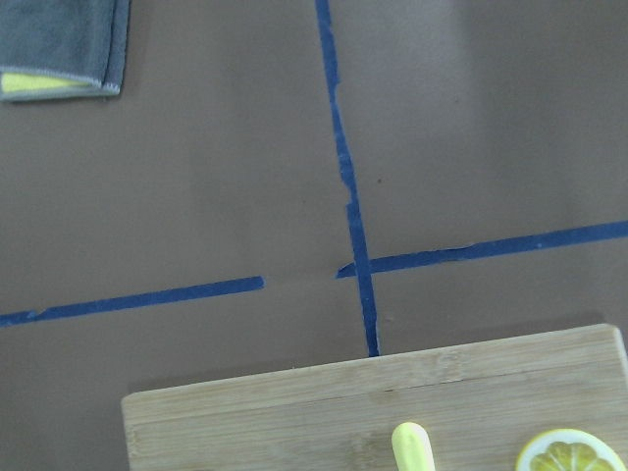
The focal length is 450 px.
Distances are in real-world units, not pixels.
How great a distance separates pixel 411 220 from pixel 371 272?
45 mm

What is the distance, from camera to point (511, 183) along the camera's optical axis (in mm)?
295

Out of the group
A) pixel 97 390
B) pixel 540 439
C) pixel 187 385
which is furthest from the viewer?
pixel 97 390

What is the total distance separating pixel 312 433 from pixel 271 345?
6.4 centimetres

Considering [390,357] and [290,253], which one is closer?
[390,357]

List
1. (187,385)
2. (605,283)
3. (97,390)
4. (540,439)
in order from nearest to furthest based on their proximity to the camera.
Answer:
(540,439) < (605,283) < (187,385) < (97,390)

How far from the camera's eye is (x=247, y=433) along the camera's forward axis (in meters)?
0.306

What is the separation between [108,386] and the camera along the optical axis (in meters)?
0.351

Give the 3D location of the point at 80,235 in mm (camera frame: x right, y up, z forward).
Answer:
(-188, -1, 363)

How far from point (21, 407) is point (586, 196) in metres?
0.450

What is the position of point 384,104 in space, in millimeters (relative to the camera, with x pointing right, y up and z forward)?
(48, 90, 316)

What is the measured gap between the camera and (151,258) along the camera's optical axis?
0.349 meters

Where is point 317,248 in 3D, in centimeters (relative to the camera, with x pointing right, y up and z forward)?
(0.2, -1.0, 32.1)

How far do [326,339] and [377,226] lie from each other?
0.086 metres

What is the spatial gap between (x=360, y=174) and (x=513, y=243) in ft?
0.362

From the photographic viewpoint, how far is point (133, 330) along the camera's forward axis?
0.349 m

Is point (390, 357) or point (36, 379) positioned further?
point (36, 379)

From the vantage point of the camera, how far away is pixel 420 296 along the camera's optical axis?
30.3 centimetres

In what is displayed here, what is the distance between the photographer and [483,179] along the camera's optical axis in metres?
0.299

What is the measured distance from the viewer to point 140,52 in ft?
1.182

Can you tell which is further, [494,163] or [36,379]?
[36,379]

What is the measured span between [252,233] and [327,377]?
0.114 m

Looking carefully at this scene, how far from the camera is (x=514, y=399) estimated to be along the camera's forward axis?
0.271m
